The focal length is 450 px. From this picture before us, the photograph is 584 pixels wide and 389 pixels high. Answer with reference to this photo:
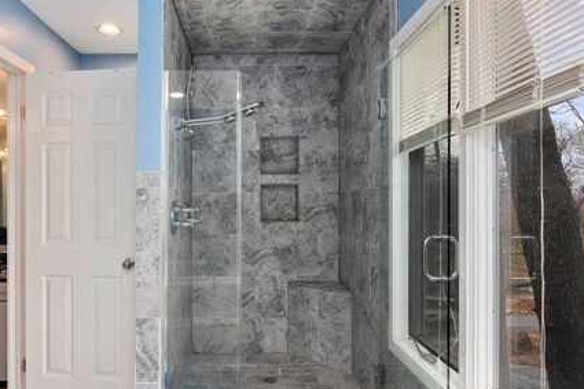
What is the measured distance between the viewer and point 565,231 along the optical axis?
1335 mm

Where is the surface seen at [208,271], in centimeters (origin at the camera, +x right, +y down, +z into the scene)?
(-51, 47, 271)

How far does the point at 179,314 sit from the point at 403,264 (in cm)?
131

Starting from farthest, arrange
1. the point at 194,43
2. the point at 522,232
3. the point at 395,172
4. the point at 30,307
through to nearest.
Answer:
1. the point at 194,43
2. the point at 30,307
3. the point at 395,172
4. the point at 522,232

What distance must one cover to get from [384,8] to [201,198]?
1510 mm

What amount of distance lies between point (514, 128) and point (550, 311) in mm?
608

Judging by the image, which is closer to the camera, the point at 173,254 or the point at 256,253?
the point at 173,254

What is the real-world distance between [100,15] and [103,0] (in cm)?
24

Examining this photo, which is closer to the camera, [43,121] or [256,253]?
[43,121]

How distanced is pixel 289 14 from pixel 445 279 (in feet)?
6.82

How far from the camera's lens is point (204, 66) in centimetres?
382

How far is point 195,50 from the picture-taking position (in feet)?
12.2

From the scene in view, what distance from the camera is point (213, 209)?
2692 millimetres

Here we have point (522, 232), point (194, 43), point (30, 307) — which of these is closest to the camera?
point (522, 232)

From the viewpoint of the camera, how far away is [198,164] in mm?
2694

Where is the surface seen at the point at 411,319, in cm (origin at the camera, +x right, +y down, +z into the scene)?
(57, 60, 218)

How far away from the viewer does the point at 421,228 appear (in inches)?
81.2

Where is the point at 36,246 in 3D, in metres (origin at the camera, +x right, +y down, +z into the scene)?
(-1.60, 0.33, 2.74)

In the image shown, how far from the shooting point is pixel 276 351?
12.0 ft

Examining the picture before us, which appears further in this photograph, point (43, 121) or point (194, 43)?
point (194, 43)

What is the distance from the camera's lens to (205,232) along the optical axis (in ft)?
8.82

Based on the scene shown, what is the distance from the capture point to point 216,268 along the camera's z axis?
271cm

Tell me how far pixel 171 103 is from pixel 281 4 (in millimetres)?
988
